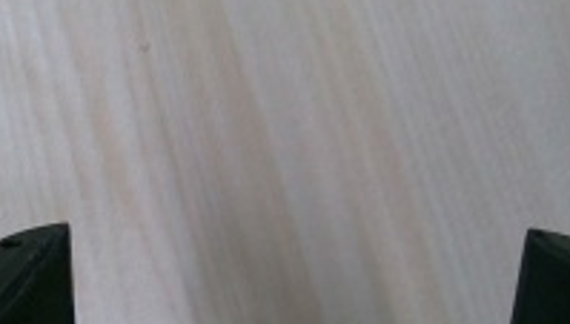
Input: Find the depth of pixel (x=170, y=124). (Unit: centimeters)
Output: Approx. 15.1 centimeters
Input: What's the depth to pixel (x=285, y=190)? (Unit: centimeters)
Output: Approx. 14.9 centimeters
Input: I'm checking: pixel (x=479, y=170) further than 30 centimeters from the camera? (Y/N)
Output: N
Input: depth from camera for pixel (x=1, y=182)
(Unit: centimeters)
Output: Approx. 14.9 centimeters
